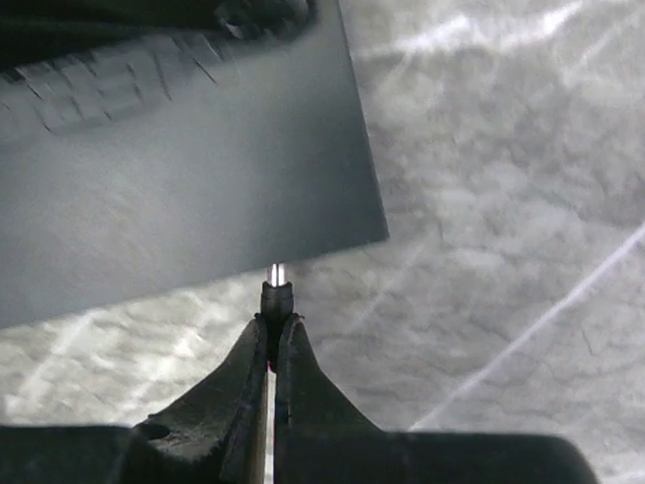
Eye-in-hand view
The switch located at (x=93, y=160) and the spot at (x=574, y=440) are 6.4 inches apart.
The depth of the plug located at (x=276, y=300) is 5.4 inches.
Given the spot at (x=12, y=0) and the spot at (x=295, y=342), the farther one from the lens is the spot at (x=295, y=342).
From where the picture was taken, the spot at (x=186, y=296) is about 6.2 inches away.
Between the spot at (x=574, y=440) and the spot at (x=40, y=256), the nearer to the camera turns out to be the spot at (x=40, y=256).
Of the two, the spot at (x=254, y=229) and the spot at (x=469, y=331), the farther is the spot at (x=469, y=331).
